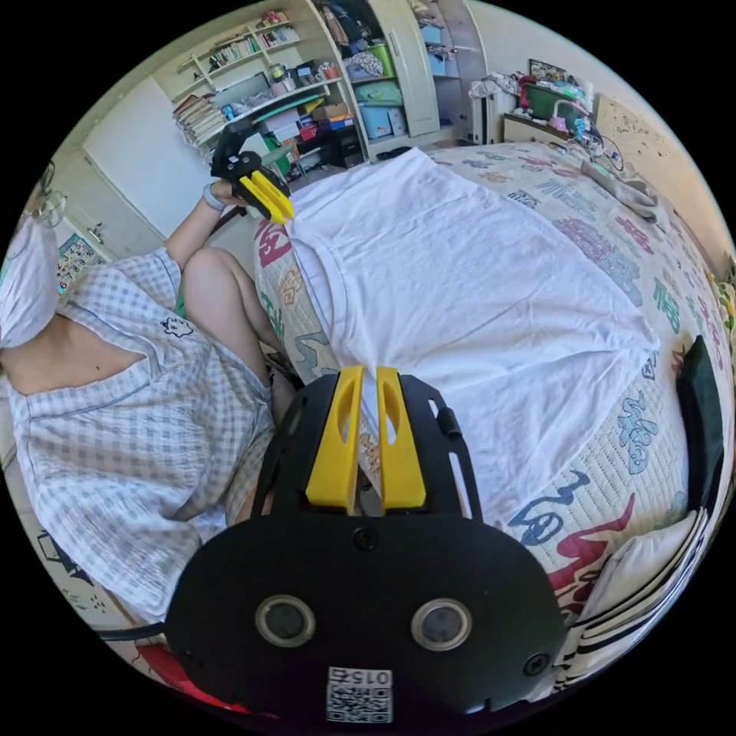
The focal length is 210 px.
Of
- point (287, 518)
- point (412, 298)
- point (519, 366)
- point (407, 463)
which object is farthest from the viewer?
point (412, 298)

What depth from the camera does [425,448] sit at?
2.85 inches

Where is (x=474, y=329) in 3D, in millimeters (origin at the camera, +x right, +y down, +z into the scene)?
(106, -43, 198)

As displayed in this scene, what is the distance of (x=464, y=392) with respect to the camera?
184 mm

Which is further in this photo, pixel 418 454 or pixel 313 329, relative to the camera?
pixel 313 329

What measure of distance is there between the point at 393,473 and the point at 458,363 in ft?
0.503

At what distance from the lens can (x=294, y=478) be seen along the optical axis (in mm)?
63

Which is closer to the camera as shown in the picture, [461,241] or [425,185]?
[461,241]

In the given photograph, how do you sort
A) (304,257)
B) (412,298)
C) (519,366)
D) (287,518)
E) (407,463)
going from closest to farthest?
(287,518) → (407,463) → (519,366) → (412,298) → (304,257)

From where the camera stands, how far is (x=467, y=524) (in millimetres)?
46

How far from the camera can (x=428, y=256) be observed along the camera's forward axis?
0.245m

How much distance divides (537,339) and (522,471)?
0.127 meters

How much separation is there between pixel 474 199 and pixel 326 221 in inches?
10.39

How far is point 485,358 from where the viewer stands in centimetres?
18.5

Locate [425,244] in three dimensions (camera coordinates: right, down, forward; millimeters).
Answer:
(77, -171, 255)

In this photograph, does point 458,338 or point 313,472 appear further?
point 458,338

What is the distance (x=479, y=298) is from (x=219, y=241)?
2.303 meters

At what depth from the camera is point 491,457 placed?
0.164 m

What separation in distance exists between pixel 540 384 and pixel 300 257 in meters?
0.356

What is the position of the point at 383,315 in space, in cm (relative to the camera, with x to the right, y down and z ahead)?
(1.7, -6.2, 22.9)

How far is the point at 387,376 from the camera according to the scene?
0.109 meters

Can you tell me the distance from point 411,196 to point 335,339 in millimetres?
309

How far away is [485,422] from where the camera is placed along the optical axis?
17.5cm
